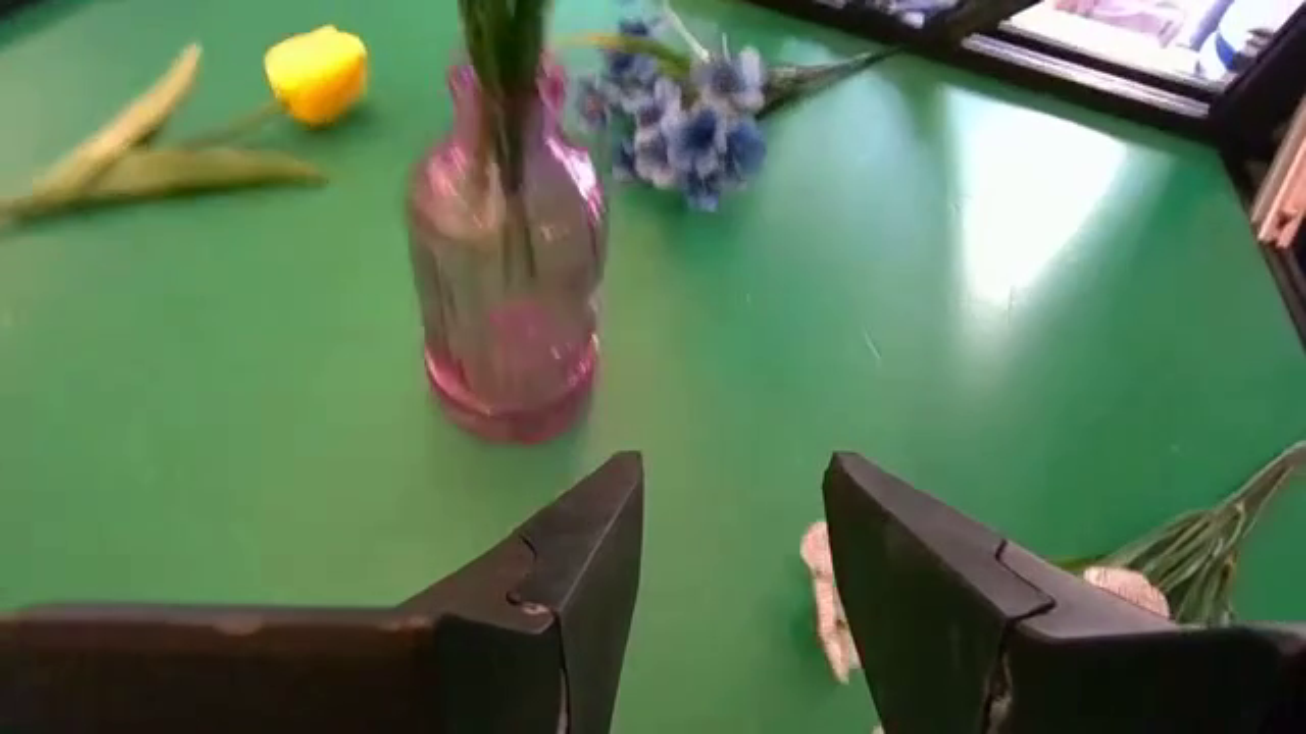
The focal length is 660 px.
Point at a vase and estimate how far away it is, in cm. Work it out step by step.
Position in the image: (507, 245)
Edges: (411, 252), (605, 252)
Size in pixels = 605 − 411 = 194 px
Actual size ≈ 6.0 cm
Depth = focal length × actual size ÷ size in pixels = 660 × 6.0 ÷ 194 = 20.4 cm
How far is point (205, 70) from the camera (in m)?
0.341
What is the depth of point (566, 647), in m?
0.062
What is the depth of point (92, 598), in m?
0.191
